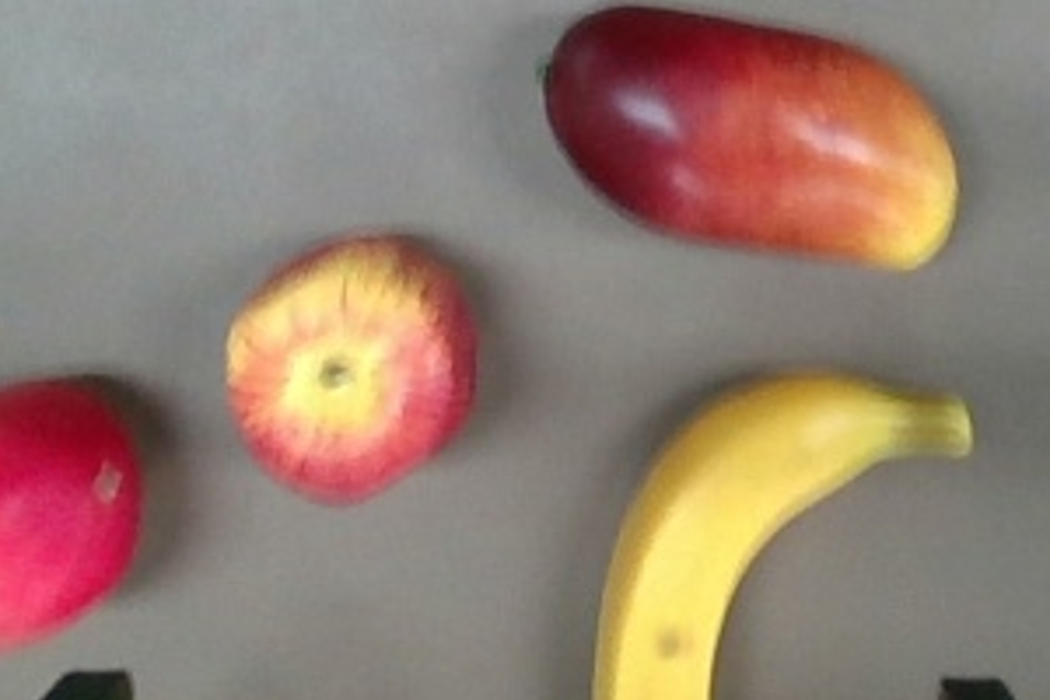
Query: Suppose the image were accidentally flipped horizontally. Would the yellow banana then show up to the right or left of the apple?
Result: Left
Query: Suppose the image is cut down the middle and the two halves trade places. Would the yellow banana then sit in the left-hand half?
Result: Yes
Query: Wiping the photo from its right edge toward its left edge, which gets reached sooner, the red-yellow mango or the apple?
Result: The red-yellow mango
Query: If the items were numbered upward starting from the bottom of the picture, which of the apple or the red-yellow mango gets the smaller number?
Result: The apple
